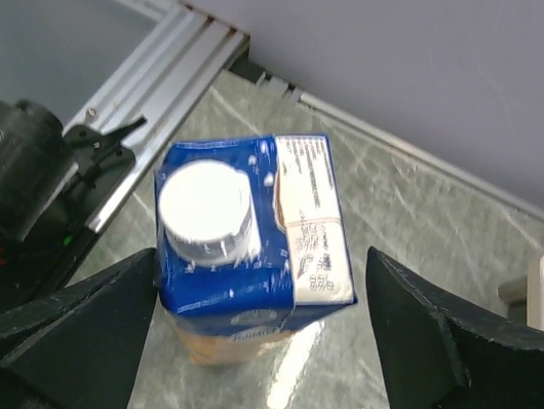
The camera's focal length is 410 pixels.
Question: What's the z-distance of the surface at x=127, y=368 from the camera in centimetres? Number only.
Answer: 11.9

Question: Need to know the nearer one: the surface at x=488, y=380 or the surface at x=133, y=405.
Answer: surface at x=488, y=380

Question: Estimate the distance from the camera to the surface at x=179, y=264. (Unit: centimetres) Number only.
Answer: 12.6

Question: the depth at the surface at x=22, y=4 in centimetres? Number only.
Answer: 44.9

